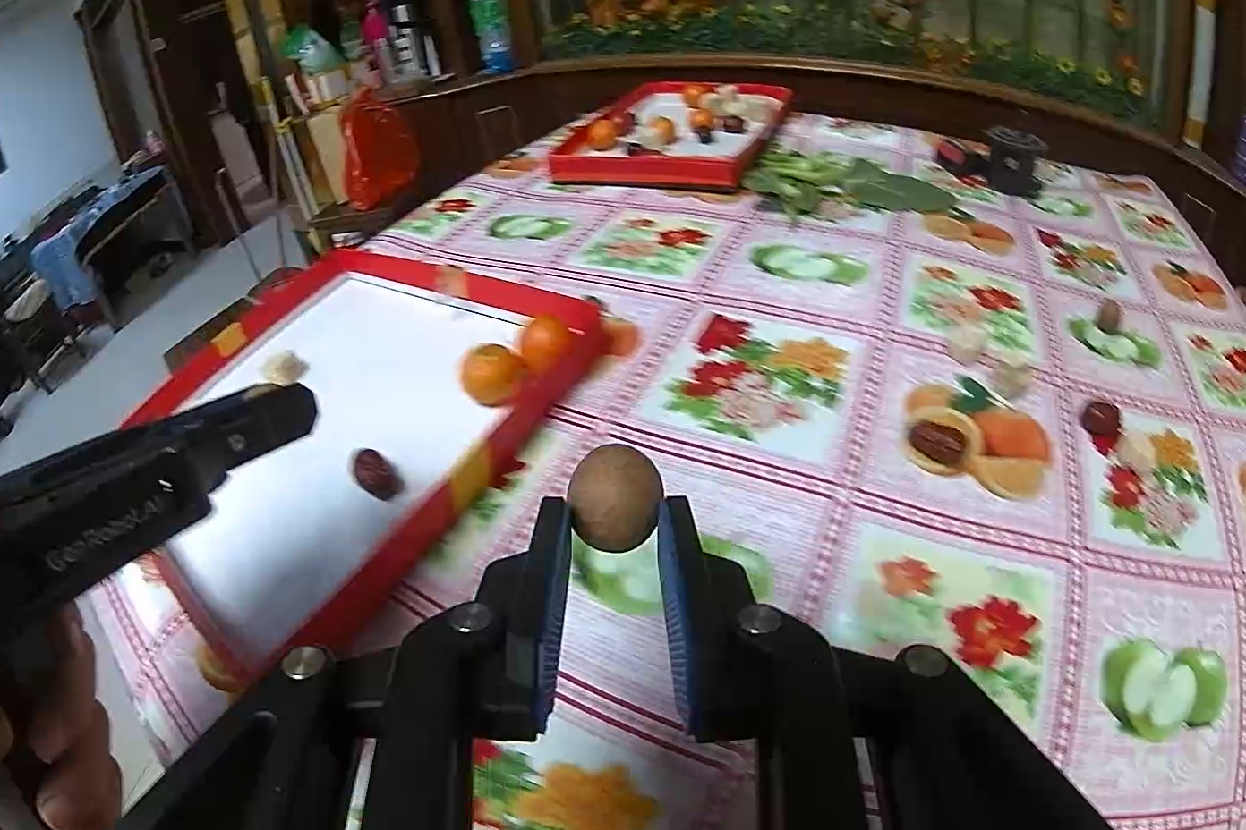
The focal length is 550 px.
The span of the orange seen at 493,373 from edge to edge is 3.1 cm.
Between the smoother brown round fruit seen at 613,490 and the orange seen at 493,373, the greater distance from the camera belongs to the orange.
